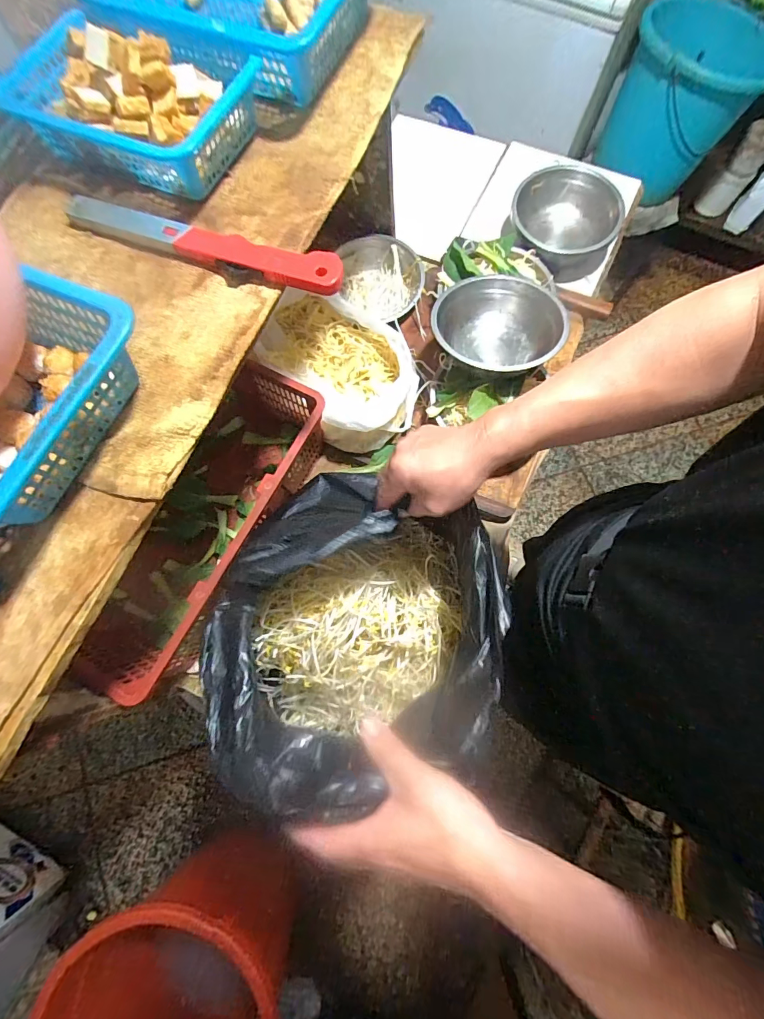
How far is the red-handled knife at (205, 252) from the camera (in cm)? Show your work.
Opposite edges: (67, 215), (344, 277)
Real size across the view ≈ 27.2 cm
Size in the image = √((344 - 67)² + (277 - 215)²) = 284 px
Focal length ≈ 420 px
Depth = focal length × real size / size in the image = 420 × 27.2 / 284 = 40.2 cm
